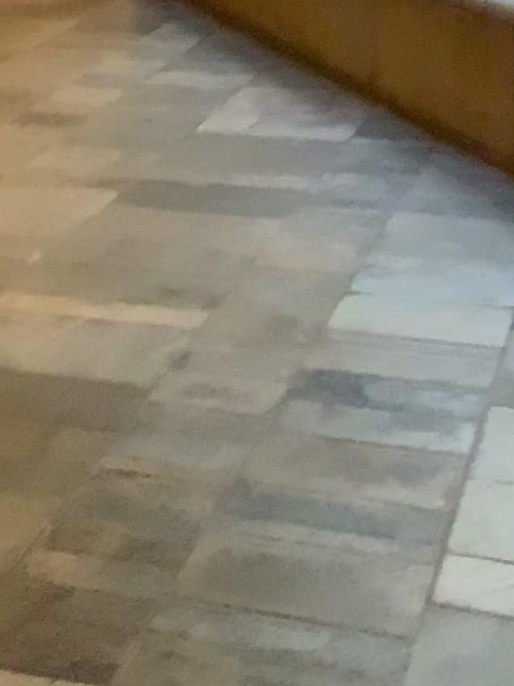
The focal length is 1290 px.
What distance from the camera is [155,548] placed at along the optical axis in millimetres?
2428

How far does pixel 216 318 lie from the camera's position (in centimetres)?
327

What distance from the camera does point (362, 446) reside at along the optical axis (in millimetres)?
2711

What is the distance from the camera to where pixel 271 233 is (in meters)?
3.74

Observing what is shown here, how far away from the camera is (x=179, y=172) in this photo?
13.9 feet

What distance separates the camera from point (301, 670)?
2.13 m

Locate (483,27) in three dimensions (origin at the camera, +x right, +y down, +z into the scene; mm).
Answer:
(760, -1059, 4257)

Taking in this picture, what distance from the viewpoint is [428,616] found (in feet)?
7.34

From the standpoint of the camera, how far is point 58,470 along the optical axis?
2675mm

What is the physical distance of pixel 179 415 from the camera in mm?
2846
